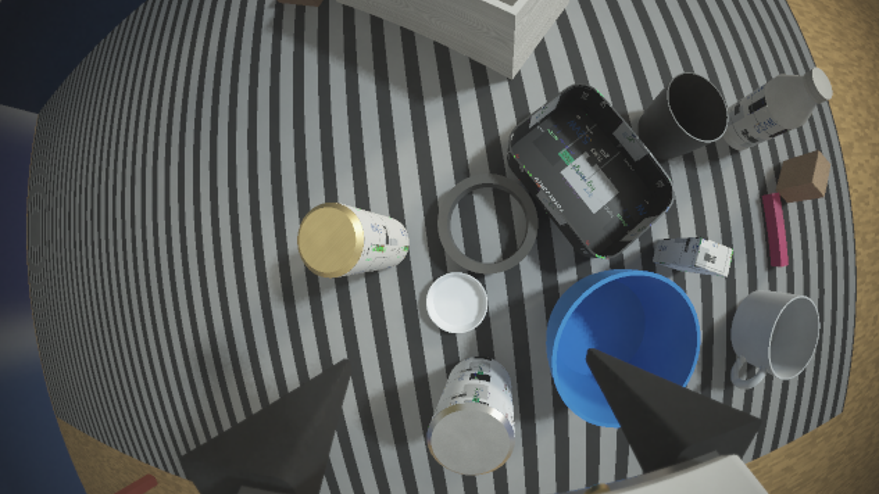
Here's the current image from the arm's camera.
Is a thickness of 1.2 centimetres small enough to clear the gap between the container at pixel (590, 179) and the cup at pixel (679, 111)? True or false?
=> True
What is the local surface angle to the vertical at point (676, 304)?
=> 2 degrees
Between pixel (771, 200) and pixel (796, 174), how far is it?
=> 5.0 centimetres
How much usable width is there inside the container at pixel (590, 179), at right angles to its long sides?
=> 10.2 centimetres
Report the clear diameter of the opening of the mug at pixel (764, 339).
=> 8.6 centimetres
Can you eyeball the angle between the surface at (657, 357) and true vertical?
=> 8 degrees
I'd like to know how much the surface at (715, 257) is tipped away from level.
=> 0 degrees
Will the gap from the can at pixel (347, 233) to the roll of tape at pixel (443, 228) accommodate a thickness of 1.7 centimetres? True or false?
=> True
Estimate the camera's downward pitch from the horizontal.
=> 81 degrees
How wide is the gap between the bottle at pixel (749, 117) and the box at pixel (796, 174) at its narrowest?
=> 6.0 centimetres
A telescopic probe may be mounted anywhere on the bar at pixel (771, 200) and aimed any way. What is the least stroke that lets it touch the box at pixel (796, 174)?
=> 1.3 centimetres
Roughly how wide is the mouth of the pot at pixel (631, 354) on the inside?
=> 12.3 centimetres
